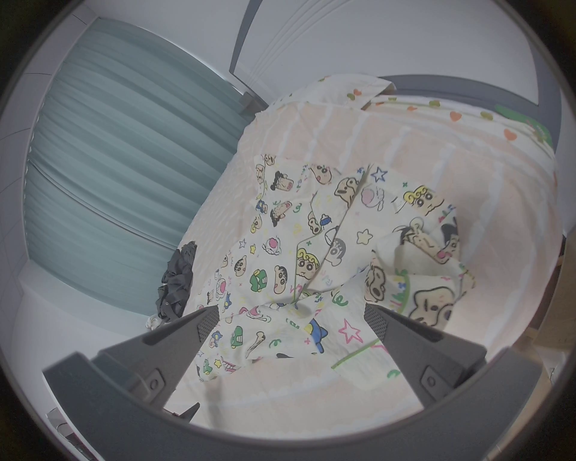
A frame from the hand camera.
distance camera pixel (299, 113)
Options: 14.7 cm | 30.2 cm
30.2 cm
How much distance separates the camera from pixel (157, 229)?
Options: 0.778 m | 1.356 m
1.356 m
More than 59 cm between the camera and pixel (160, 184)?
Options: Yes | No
Yes
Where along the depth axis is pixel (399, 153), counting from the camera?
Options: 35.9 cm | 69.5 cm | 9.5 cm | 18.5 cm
18.5 cm
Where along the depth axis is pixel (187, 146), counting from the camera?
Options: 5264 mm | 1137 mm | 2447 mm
1137 mm
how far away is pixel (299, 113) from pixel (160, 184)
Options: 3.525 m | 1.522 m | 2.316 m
1.522 m
